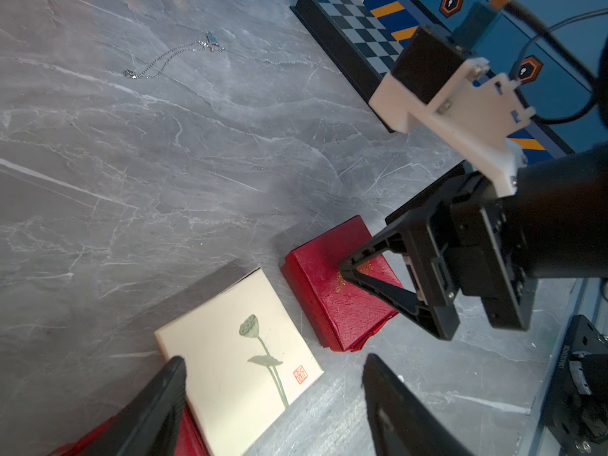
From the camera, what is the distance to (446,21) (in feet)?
1.89

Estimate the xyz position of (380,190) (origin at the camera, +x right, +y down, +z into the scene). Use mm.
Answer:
(104, -50, 373)

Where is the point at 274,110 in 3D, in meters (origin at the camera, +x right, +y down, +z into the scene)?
(-0.043, -0.154, 0.352)

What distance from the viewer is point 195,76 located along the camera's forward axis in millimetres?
317

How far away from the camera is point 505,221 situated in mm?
144

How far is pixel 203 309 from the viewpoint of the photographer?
0.579 ft

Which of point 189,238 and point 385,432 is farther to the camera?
point 189,238

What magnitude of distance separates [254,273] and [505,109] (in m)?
0.18

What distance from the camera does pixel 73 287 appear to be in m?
0.17

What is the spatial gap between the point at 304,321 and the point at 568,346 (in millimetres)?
388

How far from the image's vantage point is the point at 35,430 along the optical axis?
0.461 ft

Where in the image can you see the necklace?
[171,59]

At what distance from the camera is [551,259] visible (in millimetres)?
138

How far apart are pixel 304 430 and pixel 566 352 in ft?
1.26

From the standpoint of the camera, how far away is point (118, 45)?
0.935ft

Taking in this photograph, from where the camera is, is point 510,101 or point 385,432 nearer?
point 385,432

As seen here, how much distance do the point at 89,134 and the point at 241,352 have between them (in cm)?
24.0

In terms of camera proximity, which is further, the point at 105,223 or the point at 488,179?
the point at 105,223
